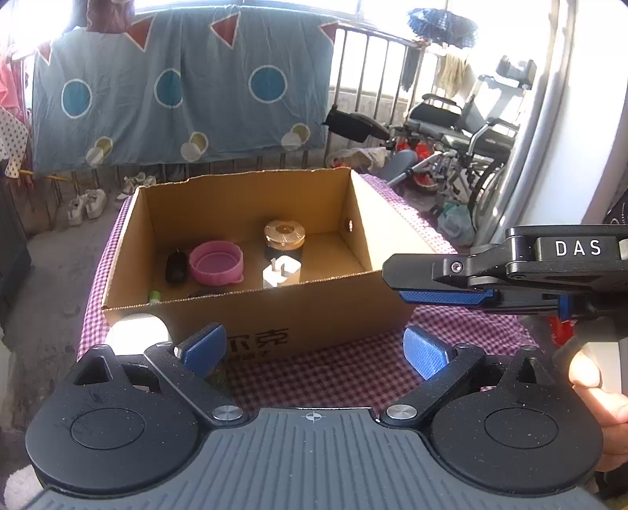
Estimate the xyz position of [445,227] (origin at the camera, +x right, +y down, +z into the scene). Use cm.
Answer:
(61.7, -14.6, 130.2)

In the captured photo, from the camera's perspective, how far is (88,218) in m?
1.167

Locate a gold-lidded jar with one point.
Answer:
(285, 237)

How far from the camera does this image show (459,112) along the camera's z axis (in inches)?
56.72

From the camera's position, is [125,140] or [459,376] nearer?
[459,376]

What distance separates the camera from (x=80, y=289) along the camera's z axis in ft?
2.735

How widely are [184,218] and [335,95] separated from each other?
147.3 centimetres

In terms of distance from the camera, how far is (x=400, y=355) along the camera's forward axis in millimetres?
301

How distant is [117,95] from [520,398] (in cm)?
165.4

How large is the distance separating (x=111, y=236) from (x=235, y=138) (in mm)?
1212

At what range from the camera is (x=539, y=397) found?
0.054 meters

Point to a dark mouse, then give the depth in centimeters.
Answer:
(176, 266), 35.0 centimeters

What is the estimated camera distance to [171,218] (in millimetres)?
356

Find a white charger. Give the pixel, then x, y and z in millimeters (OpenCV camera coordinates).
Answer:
[282,272], at (-36, 16, 312)

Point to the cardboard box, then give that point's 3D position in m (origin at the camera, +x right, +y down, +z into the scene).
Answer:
(275, 314), at (-0.032, 0.045, 0.232)

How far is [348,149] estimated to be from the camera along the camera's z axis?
5.420ft

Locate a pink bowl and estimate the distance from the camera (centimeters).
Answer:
(216, 262), 36.8 centimeters

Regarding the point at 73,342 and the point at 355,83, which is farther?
the point at 355,83

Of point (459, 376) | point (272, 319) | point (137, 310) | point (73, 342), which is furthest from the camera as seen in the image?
point (73, 342)

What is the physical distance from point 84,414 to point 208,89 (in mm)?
1544

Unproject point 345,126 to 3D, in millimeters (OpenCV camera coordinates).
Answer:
(130, -572, 1187)

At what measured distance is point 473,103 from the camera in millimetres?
1346
